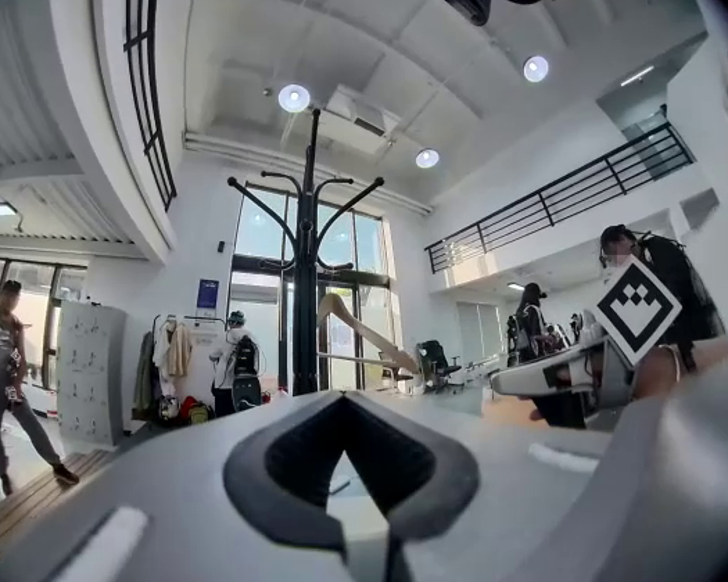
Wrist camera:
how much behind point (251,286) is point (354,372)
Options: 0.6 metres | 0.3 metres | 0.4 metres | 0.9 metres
0.6 metres

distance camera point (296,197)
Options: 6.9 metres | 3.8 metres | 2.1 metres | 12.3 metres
3.8 metres

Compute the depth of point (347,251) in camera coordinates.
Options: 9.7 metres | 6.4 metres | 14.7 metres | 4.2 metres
4.2 metres

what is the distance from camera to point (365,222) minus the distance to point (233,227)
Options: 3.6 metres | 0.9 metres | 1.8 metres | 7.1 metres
1.8 metres

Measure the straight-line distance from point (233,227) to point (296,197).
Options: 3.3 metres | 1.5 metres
1.5 metres

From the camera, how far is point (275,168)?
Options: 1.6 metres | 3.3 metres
3.3 metres

